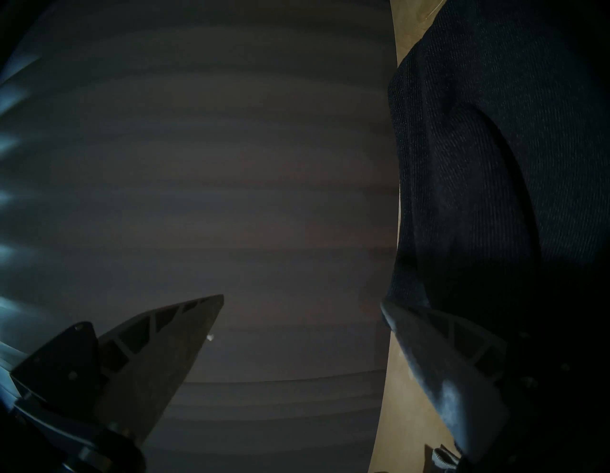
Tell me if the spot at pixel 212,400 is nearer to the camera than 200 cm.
yep
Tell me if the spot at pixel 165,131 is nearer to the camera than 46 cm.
nope
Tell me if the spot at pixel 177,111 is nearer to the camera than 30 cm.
nope
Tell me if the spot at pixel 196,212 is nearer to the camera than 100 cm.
yep
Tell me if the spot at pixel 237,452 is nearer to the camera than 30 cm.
nope
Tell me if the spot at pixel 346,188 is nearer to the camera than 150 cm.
yep
